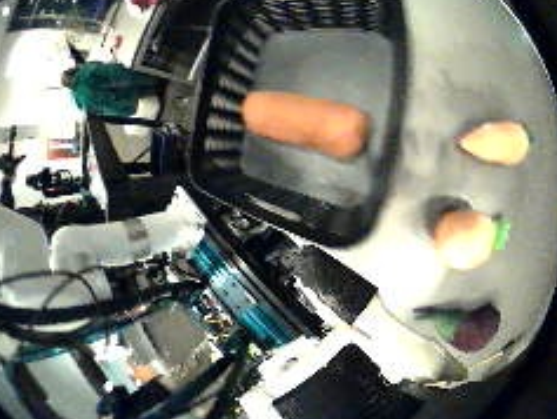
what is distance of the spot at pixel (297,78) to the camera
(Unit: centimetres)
28.4 cm
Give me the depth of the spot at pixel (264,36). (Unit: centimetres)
27.4 cm
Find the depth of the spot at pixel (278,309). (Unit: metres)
0.361 m
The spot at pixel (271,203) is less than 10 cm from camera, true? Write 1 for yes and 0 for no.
0
